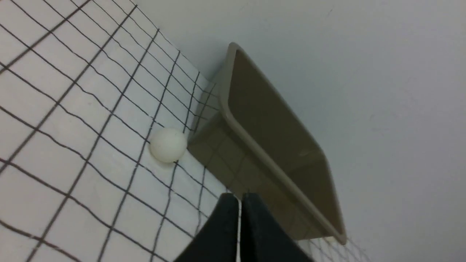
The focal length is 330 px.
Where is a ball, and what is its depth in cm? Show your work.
Pixel: (169, 143)
Edge pixels: (152, 137), (183, 152)
Size in the image = sqrt((183 - 152)**2 + (152 - 137)**2) = 34 px
Actual size ~ 3.8 cm
Depth = focal length * actual size / size in the image = 330 * 3.8 / 34 = 36.9 cm
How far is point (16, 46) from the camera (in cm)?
29.2
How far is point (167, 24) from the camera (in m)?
0.54
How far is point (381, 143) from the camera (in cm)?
66.6
